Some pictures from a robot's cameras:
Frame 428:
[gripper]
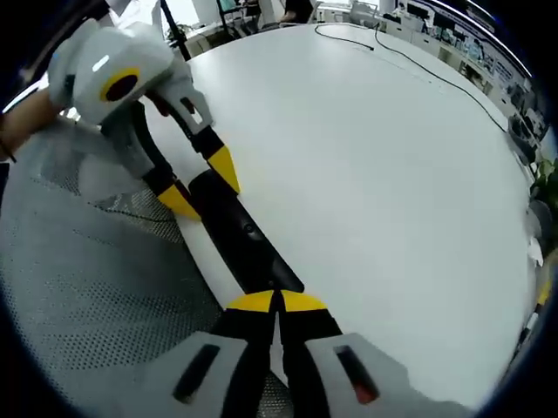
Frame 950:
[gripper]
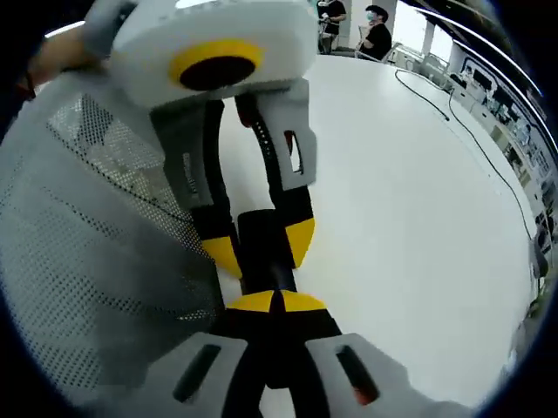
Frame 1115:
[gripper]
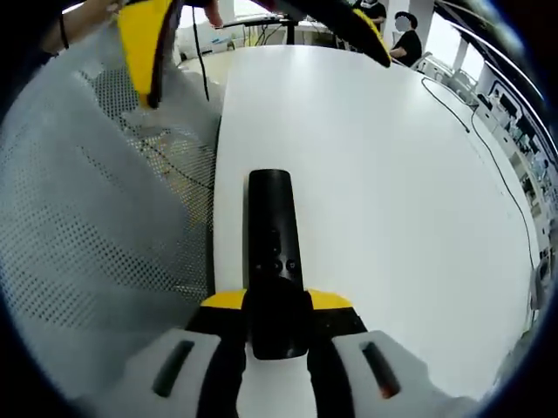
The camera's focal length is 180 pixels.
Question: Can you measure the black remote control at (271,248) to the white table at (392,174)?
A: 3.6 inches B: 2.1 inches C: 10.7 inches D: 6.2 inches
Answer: D

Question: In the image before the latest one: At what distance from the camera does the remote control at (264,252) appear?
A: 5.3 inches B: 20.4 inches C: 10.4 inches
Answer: A

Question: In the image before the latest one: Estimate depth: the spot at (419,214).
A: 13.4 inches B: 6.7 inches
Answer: B

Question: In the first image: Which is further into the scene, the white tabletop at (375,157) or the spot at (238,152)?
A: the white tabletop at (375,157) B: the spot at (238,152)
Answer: B

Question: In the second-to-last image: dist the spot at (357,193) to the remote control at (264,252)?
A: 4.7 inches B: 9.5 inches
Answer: A

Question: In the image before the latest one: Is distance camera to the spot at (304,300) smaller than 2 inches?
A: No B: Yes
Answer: A

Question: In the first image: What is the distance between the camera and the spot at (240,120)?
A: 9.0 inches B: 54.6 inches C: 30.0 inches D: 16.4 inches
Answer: A

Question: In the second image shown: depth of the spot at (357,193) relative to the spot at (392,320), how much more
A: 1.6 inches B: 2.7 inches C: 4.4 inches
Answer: B

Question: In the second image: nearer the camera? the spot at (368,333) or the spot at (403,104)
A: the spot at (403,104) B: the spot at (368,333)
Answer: B

